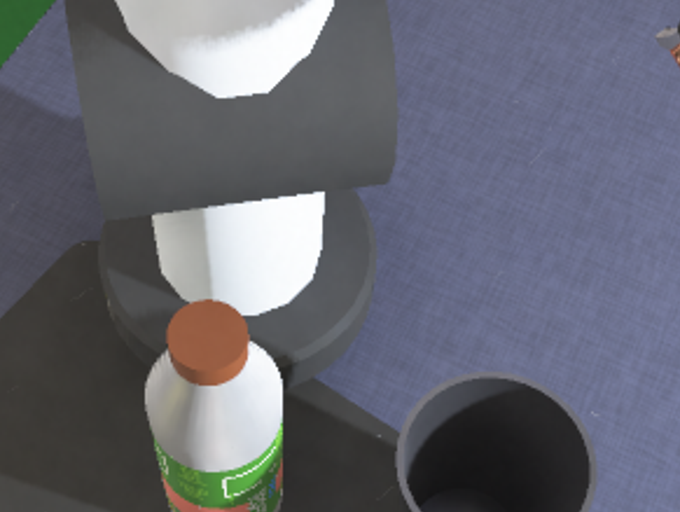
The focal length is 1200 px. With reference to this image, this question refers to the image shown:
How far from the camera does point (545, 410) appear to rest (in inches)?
20.32

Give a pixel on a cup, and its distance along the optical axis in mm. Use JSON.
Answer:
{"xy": [489, 480], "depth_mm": 580}

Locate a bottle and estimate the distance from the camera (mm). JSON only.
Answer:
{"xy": [218, 426], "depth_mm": 467}

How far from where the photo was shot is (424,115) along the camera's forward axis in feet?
2.367

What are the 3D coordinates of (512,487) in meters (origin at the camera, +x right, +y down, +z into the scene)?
(0.084, 0.112, 0.571)

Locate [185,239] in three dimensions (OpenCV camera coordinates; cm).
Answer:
(-7.0, -0.7, 55.3)

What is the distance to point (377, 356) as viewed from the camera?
0.636 meters

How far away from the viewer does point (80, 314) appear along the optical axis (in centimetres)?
63.8

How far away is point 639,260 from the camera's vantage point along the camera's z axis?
67.5 cm

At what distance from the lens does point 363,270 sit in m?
0.619

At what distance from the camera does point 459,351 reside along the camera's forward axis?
25.19 inches

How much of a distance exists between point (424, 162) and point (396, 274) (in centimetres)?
7.8

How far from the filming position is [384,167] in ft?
1.617
